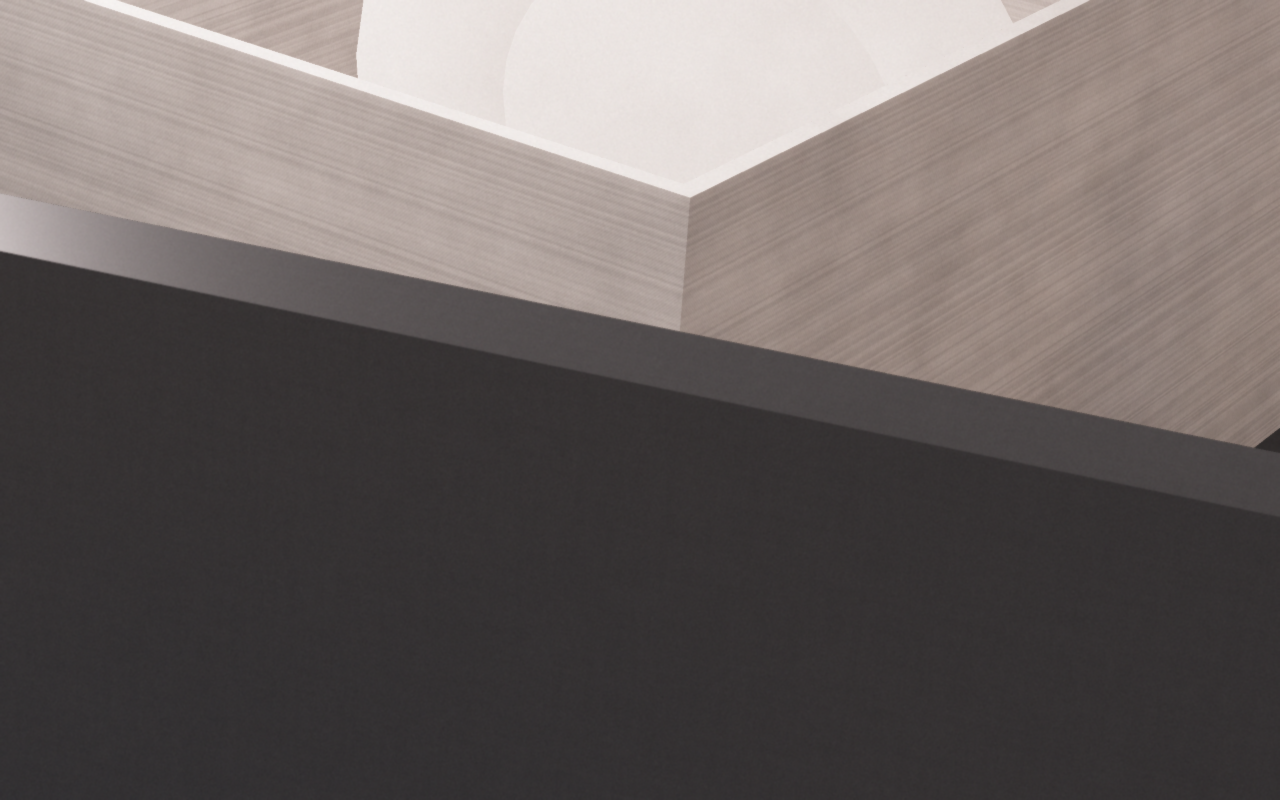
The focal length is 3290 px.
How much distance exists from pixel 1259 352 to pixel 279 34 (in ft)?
1.329

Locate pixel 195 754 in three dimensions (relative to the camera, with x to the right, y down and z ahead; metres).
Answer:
(-0.072, 0.057, 0.532)

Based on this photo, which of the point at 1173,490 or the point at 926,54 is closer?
the point at 1173,490

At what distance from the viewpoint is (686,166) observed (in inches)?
42.96

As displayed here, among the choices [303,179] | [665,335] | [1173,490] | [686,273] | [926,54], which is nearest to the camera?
[1173,490]

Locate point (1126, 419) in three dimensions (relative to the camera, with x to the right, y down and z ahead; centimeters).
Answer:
(16.4, 0.7, 110.5)

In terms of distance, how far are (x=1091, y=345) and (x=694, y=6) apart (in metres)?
0.182

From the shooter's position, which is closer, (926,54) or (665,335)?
(665,335)

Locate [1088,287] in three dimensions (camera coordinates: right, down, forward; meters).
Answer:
(0.143, -0.036, 1.044)

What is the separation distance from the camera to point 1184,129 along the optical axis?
107.0 centimetres

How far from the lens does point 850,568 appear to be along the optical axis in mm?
478

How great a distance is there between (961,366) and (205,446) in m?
0.504

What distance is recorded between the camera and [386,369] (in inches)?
19.30

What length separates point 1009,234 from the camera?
983 millimetres

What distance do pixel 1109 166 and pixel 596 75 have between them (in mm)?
178

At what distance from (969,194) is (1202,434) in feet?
0.822

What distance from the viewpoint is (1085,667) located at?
47.1 cm

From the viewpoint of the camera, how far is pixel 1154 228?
1.075m

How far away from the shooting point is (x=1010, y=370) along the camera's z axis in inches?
39.92

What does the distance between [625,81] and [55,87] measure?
0.226 m

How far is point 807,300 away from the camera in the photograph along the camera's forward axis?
88.9 cm

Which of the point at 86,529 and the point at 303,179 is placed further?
the point at 303,179

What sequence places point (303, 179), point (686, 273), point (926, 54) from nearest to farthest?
1. point (686, 273)
2. point (303, 179)
3. point (926, 54)
